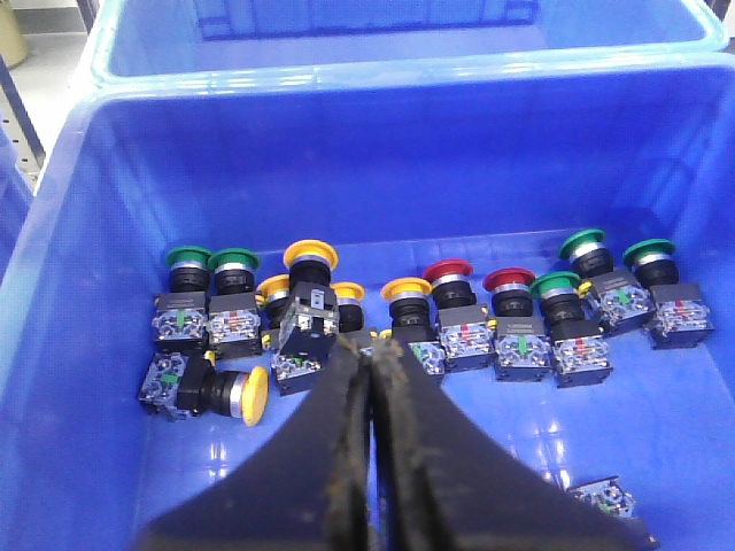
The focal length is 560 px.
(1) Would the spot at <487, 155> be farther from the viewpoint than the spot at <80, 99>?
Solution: Yes.
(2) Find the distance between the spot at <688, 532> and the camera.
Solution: 0.337 metres.
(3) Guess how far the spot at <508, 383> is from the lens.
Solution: 0.397 metres.
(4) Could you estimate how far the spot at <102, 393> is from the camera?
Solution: 0.312 metres.
